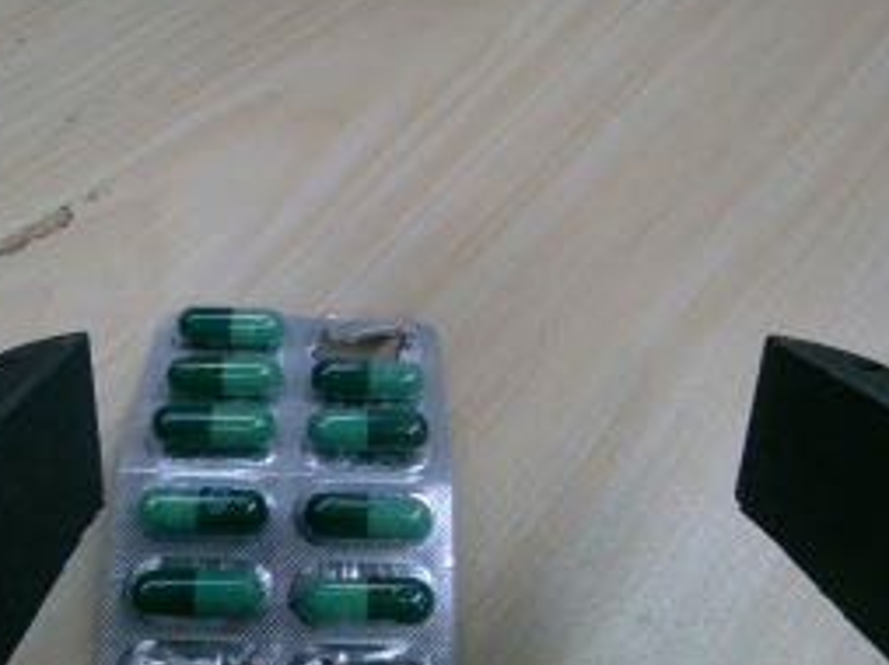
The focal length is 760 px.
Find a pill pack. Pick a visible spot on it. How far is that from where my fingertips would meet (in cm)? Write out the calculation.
Where the fingertips would meet: pixel (422, 362), depth ≈ 11.2 cm
Pill pack: pixel (278, 628), depth ≈ 12.0 cm
Ahead = object depth - fingertip depth = 12.0 - 11.2 = 0.8 cm
Right of the fingertips ≈ -2.2 cm
Down from the fingertips ≈ 4.3 cm
Total distance = √(ahead² + right² + down²) = √(0.8² + (-2.2)² + 4.3²) = 4.9 cm
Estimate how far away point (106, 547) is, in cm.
13.3
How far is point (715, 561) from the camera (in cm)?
13.7
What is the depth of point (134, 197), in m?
0.172
